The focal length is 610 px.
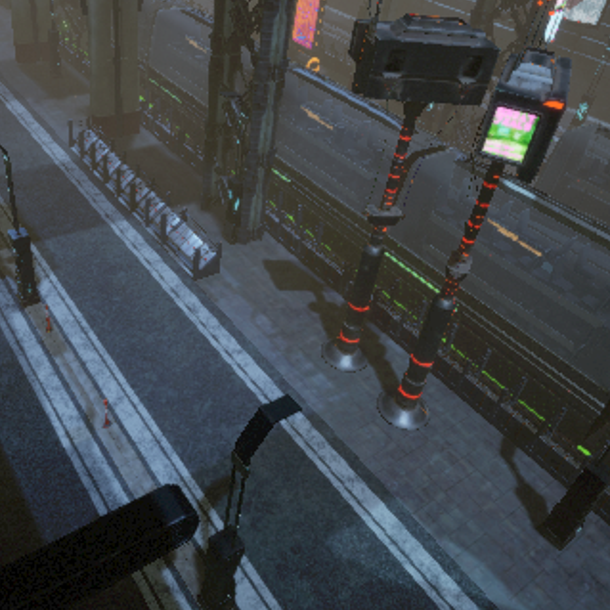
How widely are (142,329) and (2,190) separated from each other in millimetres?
9696

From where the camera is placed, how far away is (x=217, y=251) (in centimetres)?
2011

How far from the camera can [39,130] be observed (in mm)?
26663

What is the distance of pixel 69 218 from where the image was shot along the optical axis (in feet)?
71.3

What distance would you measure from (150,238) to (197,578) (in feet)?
40.9

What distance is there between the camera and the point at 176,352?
17516mm

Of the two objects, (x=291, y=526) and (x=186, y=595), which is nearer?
(x=186, y=595)

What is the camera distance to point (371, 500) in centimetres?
1498

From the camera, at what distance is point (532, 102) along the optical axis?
10.6m

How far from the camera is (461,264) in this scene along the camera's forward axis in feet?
46.3

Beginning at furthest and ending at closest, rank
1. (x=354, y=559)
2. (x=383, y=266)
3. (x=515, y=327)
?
(x=383, y=266) → (x=515, y=327) → (x=354, y=559)

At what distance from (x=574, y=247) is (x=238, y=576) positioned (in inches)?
658

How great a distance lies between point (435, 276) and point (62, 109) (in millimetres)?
20438

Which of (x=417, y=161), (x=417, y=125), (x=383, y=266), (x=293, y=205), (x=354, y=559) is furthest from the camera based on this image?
(x=417, y=125)

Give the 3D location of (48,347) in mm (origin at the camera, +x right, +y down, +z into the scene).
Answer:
(-7307, 1179, 16781)

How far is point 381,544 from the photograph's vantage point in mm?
14154

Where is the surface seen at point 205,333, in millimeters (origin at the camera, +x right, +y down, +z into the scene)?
(-3068, 840, 18332)

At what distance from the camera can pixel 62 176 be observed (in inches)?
942

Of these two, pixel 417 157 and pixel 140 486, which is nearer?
pixel 140 486

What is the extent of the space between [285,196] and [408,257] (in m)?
6.37

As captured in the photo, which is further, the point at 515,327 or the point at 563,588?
the point at 515,327

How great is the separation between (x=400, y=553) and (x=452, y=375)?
5724 mm

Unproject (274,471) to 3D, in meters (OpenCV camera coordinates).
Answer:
(-0.81, 4.01, 15.07)
